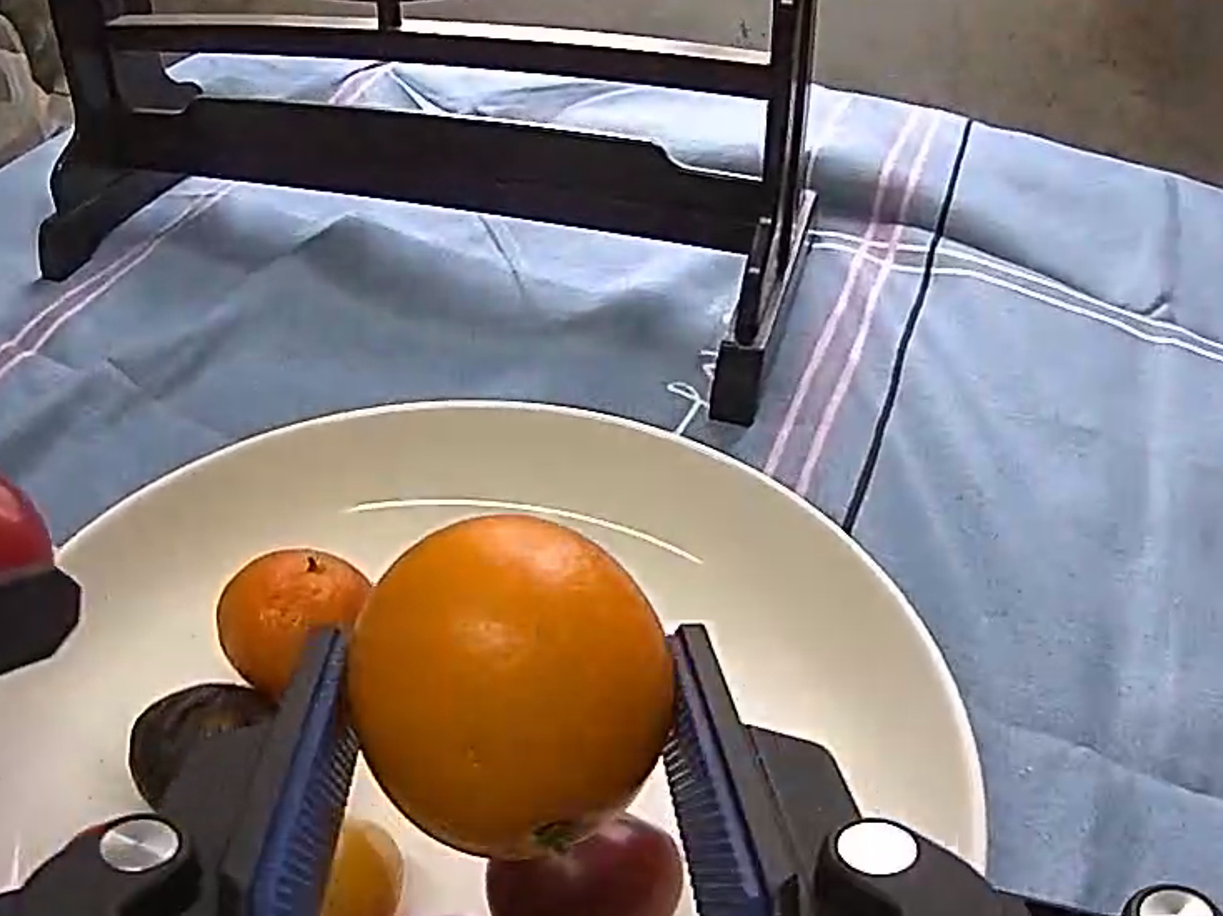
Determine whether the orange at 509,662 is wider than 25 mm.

yes

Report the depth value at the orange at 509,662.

Seen from the camera, the orange at 509,662 lies at a depth of 0.106 m.

